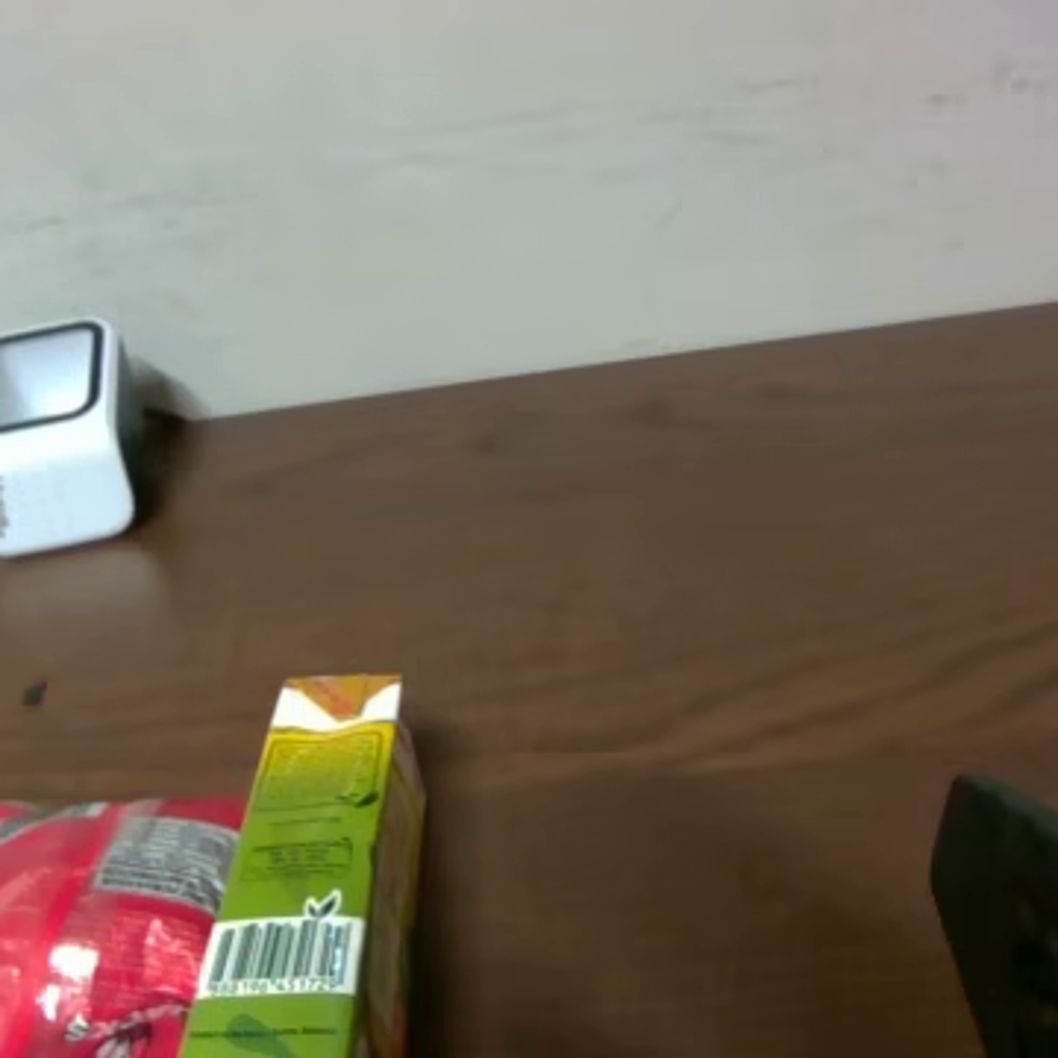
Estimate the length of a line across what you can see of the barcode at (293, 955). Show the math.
Real span ≈ 3.5 cm
Edges: (208, 959), (361, 952)
Span in the image = √((361 − 208)² + (959 − 952)²) = 153 px
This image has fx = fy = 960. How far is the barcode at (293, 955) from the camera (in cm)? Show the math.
Depth = focal length × real span / span in the image = 960 × 3.5 / 153 = 22.0 cm
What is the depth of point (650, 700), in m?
0.35
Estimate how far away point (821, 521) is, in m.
0.43
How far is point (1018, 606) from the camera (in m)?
0.36
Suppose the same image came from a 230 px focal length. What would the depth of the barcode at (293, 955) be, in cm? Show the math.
Depth = focal length × real span / span in the image = 230 × 3.5 / 153 = 5.3 cm
